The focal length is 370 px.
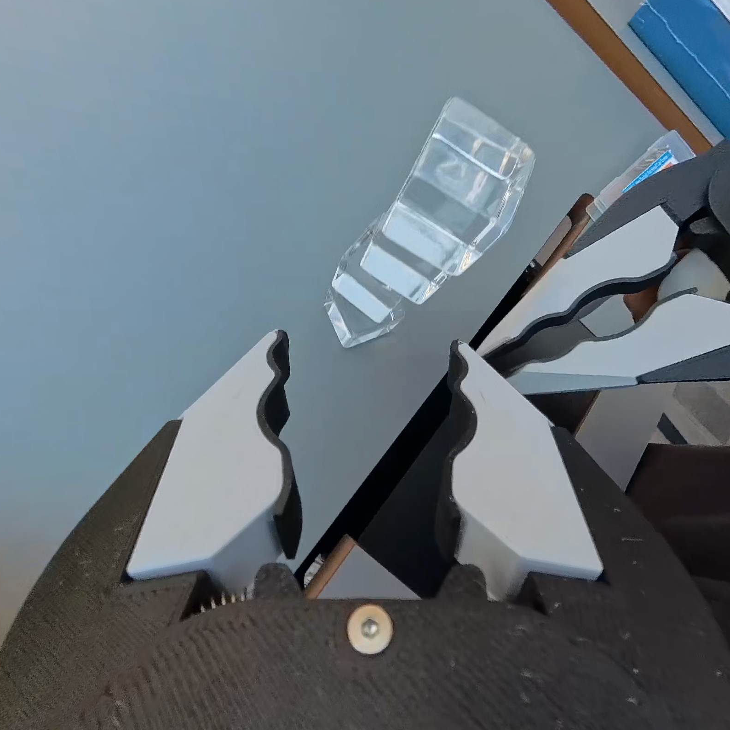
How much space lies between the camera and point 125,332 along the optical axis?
0.749ft

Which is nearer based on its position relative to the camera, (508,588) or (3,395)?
(508,588)

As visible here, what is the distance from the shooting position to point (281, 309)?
0.256 m

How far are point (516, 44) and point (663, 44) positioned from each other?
15.7 centimetres

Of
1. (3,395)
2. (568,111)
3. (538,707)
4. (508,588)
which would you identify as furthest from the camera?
(568,111)

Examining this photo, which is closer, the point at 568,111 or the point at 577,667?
the point at 577,667

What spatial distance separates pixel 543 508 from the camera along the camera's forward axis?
6.9 cm

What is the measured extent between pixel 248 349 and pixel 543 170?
31.2 centimetres

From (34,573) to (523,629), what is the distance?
0.251 m

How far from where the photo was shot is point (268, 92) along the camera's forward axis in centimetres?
28.8

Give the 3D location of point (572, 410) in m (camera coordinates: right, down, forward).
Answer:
(0.171, 0.038, 0.298)

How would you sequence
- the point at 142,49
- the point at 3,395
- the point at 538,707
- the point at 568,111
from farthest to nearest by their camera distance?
1. the point at 568,111
2. the point at 142,49
3. the point at 3,395
4. the point at 538,707

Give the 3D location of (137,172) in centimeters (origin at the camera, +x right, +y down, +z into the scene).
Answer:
(-14.7, -12.5, 25.1)

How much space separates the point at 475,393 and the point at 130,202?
0.256m

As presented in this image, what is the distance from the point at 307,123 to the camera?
0.955ft

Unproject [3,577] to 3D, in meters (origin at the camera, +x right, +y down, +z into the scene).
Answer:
(-0.182, 0.108, 0.190)

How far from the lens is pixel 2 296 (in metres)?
0.217

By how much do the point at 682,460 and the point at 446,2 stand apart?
1.495 feet

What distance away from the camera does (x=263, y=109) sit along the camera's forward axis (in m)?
0.284

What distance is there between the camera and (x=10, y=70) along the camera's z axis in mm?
244

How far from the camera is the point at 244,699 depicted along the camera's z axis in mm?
43

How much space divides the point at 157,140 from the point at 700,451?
46.1 centimetres
